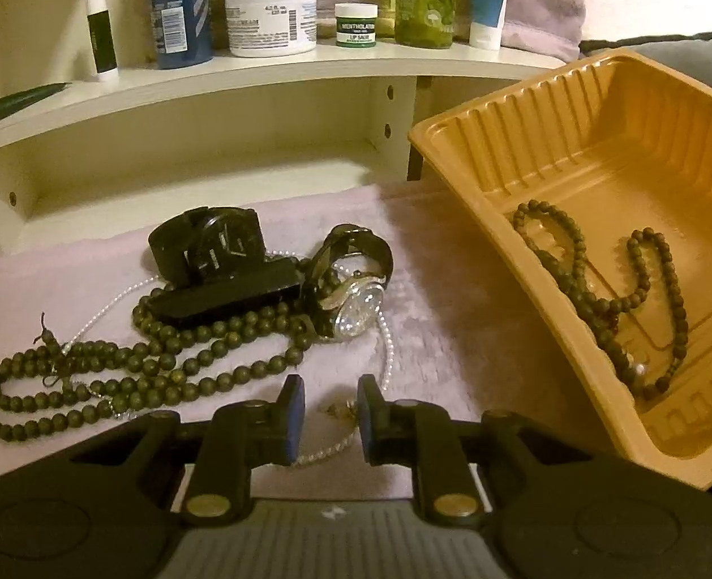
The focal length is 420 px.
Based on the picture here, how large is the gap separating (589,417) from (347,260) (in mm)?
149

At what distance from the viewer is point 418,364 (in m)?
0.188

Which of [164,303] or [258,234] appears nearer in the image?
[164,303]

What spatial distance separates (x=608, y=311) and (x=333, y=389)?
14.6 cm

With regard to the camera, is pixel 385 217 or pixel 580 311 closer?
pixel 580 311

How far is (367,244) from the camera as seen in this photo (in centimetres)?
22.9

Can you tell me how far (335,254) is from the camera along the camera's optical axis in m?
0.223

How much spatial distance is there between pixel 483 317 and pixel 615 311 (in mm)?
72

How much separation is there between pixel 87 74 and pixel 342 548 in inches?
13.90

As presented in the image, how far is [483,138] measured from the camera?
0.278m

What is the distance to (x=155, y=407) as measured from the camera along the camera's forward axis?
0.525ft

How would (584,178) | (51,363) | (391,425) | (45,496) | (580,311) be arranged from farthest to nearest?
(584,178) → (580,311) → (51,363) → (391,425) → (45,496)

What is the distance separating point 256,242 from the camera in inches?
8.75

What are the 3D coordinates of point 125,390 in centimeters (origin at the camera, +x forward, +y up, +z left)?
(16.1, -4.4, 10.0)

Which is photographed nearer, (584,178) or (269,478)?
(269,478)

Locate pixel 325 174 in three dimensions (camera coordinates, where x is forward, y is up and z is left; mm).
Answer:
(326, 91, 23)

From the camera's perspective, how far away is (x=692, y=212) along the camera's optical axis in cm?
21.5

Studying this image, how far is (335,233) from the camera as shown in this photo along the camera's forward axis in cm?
22.9

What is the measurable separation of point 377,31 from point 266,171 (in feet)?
0.482

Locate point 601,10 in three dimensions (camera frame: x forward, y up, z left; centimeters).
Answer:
(37.2, 34.1, -31.0)

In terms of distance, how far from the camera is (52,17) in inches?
8.29

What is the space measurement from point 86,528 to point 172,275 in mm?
178

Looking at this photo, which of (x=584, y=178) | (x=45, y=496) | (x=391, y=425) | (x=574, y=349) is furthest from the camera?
(x=584, y=178)
